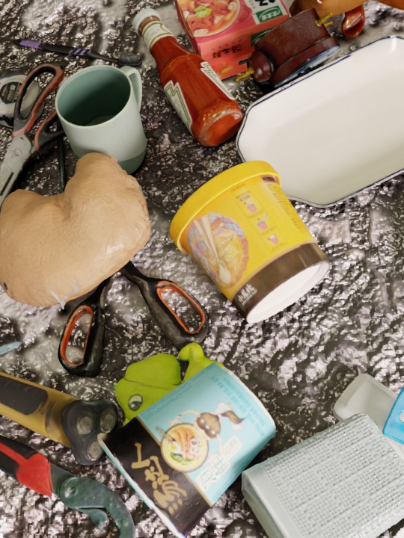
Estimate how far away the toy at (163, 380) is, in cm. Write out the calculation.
Edges: (117, 402), (199, 344)
True span ≈ 9.3 cm
Span in the image = √((199 − 117)² + (402 − 344)²) = 100 px
Focal length ≈ 690 px
Depth = focal length × true span / span in the image = 690 × 9.3 / 100 = 64.2 cm
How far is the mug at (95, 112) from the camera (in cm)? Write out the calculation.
Edges: (126, 66), (127, 173)
True span ≈ 11.7 cm
Span in the image = √((127 − 126)² + (173 − 66)²) = 107 px
Depth = focal length × true span / span in the image = 690 × 11.7 / 107 = 75.4 cm
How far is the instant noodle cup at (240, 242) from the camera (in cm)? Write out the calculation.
Edges: (206, 182), (296, 302)
True span ≈ 14.1 cm
Span in the image = √((296 − 206)² + (302 − 182)²) = 150 px
Depth = focal length × true span / span in the image = 690 × 14.1 / 150 = 64.9 cm
